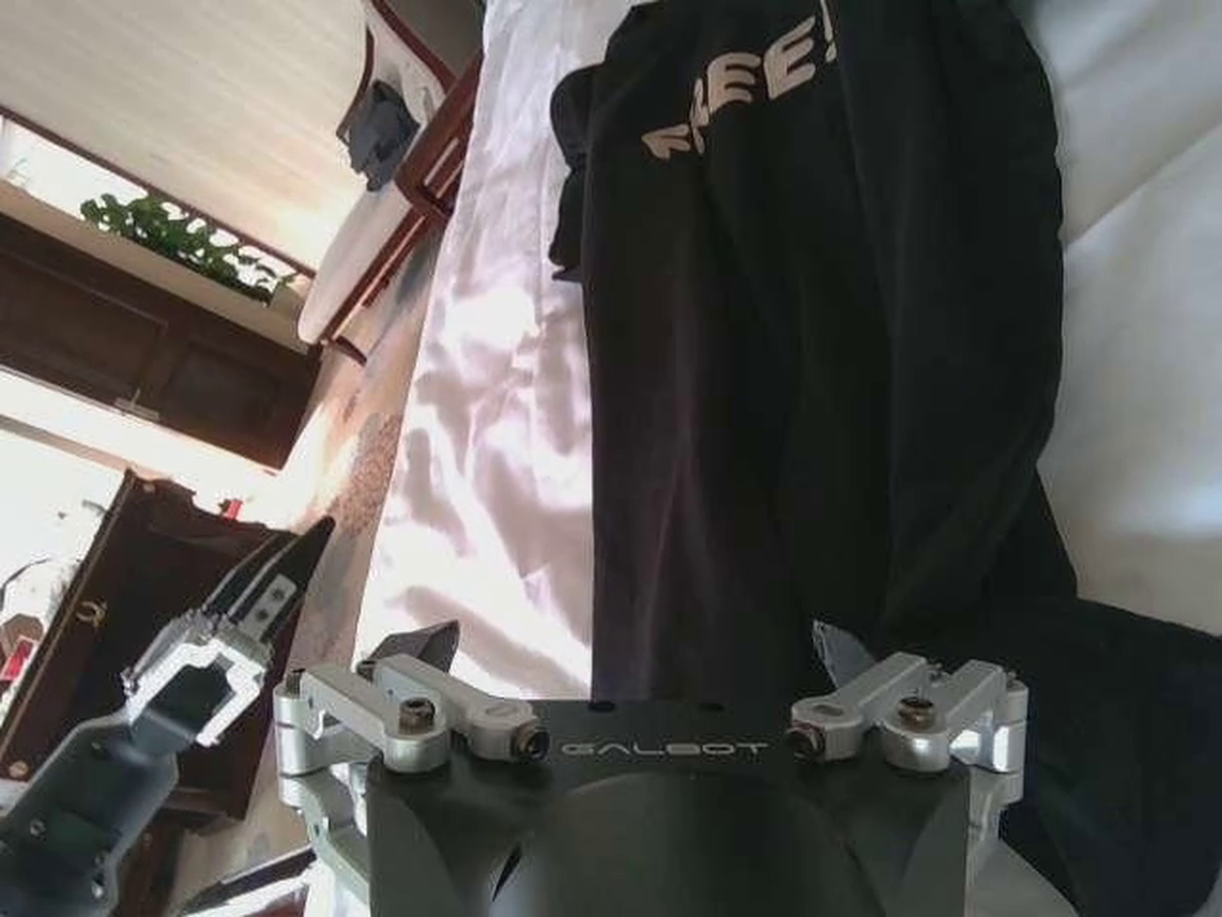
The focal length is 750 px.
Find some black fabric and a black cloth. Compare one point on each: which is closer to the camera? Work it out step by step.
Black fabric: pixel (384, 128), depth ≈ 323.8 cm
Black cloth: pixel (808, 230), depth ≈ 36.6 cm
Compare the depths: 36.6 < 323.8
Closer: black cloth
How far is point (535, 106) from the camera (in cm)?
83.7
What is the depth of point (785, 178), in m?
0.400
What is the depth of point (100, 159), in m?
3.958
